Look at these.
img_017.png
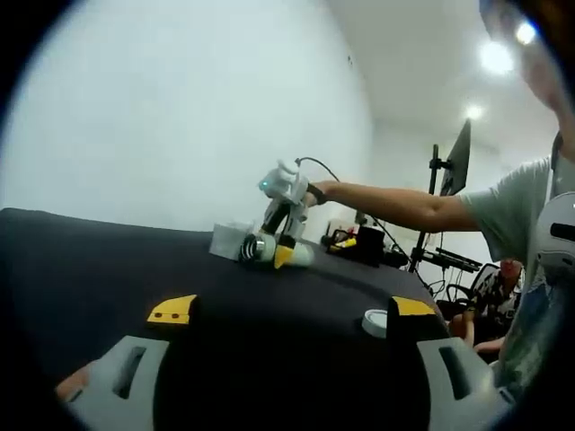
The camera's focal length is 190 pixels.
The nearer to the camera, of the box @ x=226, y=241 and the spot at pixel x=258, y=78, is the box @ x=226, y=241.
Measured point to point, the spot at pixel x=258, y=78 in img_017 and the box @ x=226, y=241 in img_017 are 59.8 cm apart.
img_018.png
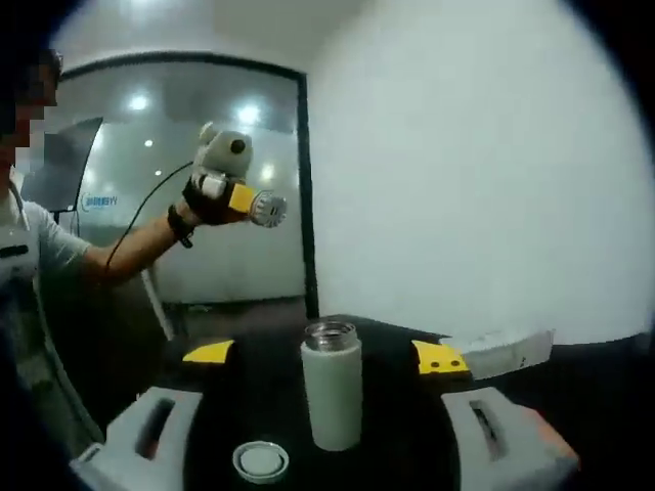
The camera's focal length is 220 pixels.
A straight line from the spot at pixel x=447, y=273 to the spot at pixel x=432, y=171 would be 29.6 cm long.
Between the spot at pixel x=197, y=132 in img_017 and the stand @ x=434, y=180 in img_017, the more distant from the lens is the stand @ x=434, y=180 in img_017.
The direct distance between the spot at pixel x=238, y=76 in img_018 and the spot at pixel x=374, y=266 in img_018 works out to 133.5 cm.
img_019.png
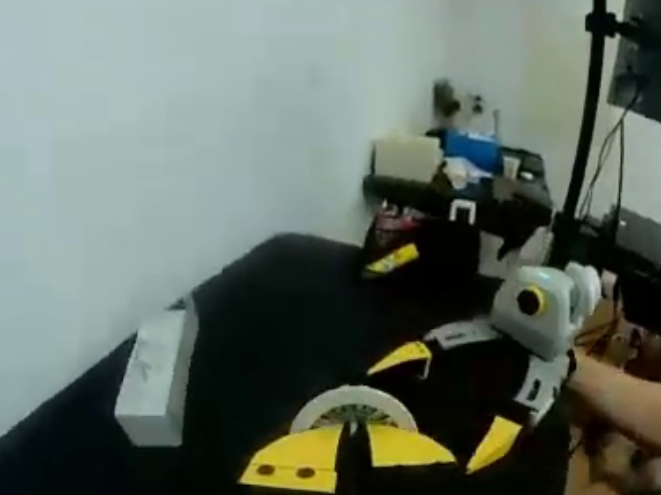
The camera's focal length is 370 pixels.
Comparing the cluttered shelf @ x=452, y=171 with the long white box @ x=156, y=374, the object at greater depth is the cluttered shelf.
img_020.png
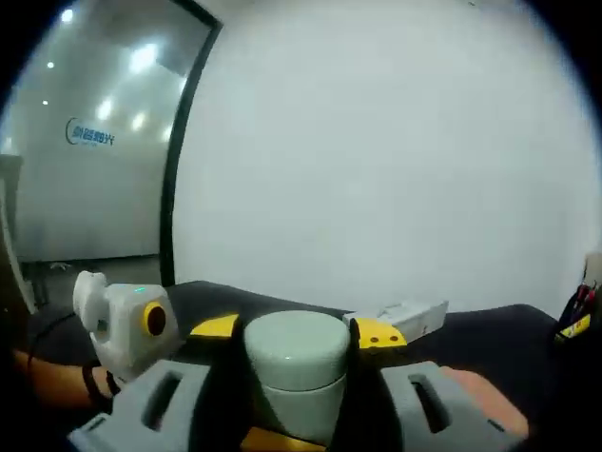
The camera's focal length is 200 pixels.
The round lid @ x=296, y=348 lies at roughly 7.3 cm from the camera.
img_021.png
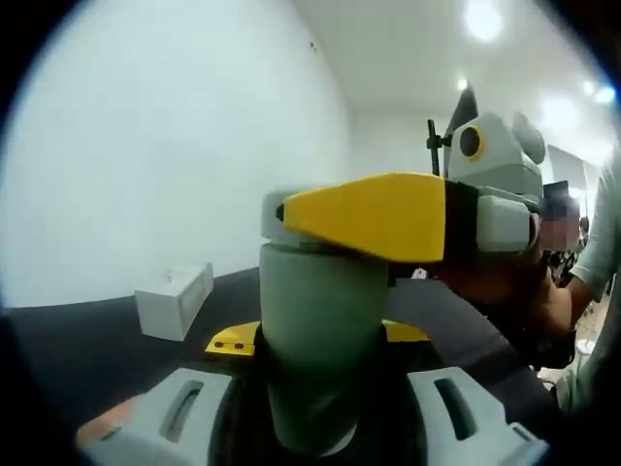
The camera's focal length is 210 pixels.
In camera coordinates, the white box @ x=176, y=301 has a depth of 19.6 cm.
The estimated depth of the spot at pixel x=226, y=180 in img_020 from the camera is 65.3 cm.
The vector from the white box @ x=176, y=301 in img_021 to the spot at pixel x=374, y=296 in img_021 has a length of 23.1 cm.
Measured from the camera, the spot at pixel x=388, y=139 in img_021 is 220.2 cm away.
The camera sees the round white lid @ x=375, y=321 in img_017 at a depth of 20.9 cm.
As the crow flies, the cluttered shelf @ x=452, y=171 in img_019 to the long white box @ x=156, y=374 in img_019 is 123.2 cm.
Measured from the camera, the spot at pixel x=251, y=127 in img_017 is 62.2 cm away.
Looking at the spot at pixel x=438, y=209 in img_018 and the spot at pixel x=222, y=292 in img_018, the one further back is the spot at pixel x=222, y=292 in img_018.
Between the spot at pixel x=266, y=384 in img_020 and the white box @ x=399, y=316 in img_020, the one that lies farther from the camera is the white box @ x=399, y=316 in img_020.
